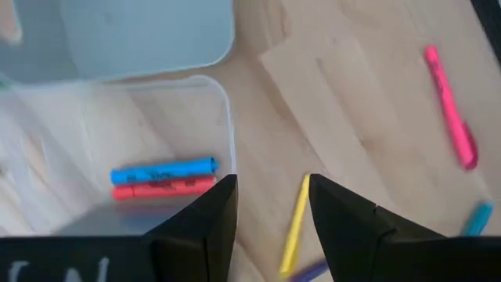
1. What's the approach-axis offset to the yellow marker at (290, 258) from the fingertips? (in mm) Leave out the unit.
144
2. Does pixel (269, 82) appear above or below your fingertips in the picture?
Above
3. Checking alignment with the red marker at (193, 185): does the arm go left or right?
left
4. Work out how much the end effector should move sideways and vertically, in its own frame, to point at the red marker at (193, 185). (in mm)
74 to the left, 81 down
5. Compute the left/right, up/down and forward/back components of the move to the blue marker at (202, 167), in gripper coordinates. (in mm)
64 to the left, 62 down, 151 forward
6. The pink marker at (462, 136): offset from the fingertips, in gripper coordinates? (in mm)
208 to the right, 27 down, 152 forward
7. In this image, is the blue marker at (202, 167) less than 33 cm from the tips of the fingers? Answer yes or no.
Yes
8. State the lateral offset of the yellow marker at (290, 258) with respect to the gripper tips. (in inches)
1.4 to the right
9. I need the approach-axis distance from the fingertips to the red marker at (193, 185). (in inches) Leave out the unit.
5.7
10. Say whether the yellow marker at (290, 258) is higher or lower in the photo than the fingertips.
Lower
